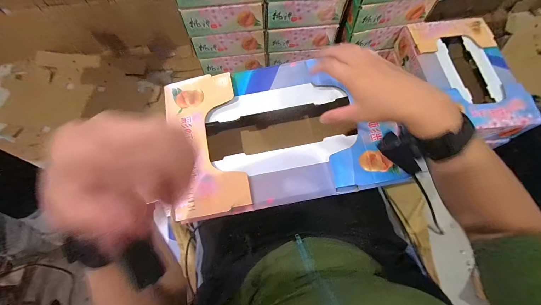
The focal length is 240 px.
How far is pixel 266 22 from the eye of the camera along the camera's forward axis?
76.1 cm

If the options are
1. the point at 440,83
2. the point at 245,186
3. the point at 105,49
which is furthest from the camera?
the point at 105,49

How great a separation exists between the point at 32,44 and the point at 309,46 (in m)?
1.36

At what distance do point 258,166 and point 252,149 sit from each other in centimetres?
11.3

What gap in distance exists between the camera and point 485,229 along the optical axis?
0.994 feet

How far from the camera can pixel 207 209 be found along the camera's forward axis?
38.5cm

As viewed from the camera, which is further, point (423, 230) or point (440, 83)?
point (440, 83)

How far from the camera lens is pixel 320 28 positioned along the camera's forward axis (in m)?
0.80

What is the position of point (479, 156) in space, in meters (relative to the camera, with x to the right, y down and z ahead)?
(0.257, 0.005, 0.293)

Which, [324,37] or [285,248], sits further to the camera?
[324,37]

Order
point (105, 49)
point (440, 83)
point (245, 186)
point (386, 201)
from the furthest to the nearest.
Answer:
point (105, 49)
point (440, 83)
point (386, 201)
point (245, 186)

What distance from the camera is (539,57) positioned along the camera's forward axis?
1.18 m

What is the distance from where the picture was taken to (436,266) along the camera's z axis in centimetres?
48.4

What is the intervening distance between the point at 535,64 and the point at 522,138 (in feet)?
1.95

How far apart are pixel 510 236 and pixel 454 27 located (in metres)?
0.78

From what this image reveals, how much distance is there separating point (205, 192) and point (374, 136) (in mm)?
295

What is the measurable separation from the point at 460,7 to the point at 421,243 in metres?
1.40

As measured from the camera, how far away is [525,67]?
1235mm

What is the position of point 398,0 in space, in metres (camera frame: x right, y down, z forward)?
(0.379, -0.451, 0.706)

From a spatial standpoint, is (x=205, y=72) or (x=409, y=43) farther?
(x=205, y=72)

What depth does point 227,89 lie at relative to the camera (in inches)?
16.81

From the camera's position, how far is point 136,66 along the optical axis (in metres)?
1.28

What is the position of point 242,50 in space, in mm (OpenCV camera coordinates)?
(-100, -362, 849)
